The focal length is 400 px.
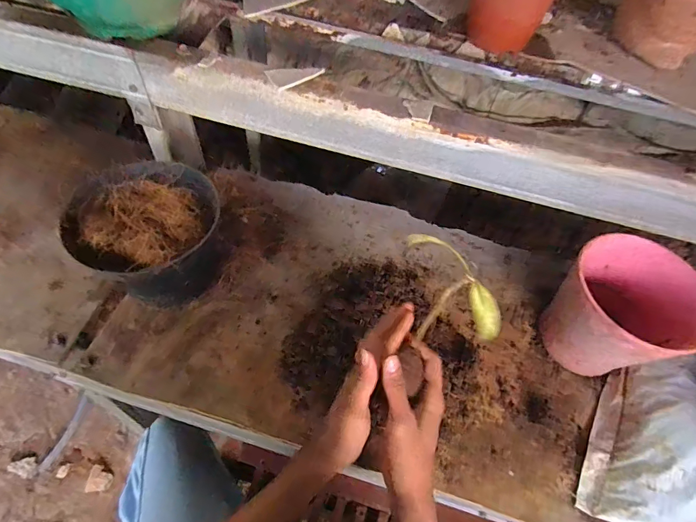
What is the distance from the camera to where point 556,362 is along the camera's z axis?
1.824 feet

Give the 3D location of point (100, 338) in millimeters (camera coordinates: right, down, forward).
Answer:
(-320, 101, 519)

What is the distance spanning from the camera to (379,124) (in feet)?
1.51

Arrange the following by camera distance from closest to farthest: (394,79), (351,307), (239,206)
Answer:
(351,307)
(239,206)
(394,79)

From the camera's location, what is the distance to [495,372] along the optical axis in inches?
21.40

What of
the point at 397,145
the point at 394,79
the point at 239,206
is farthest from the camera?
the point at 394,79

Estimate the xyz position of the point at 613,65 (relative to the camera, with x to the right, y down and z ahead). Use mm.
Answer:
(361, -265, 545)

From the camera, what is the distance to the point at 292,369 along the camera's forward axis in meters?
0.51

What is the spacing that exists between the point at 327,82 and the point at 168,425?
0.55 meters

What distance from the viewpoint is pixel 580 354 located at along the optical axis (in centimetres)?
51.1

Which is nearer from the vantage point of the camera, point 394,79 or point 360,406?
point 360,406

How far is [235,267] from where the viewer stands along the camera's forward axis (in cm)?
57.8

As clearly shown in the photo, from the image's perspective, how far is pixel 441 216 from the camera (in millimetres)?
1041

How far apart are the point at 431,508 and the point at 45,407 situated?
105.1 cm

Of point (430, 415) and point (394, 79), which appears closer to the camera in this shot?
point (430, 415)

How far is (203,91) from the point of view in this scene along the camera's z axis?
49.2 cm

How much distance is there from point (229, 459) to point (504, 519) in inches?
15.25

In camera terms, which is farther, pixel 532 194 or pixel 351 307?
pixel 351 307

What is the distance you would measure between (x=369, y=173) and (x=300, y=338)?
0.59 meters

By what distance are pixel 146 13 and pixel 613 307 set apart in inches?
26.85

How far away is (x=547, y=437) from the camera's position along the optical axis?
50.0 cm

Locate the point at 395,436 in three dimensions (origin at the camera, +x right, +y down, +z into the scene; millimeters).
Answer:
(41, 154, 351)

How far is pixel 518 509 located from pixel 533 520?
0.71 inches
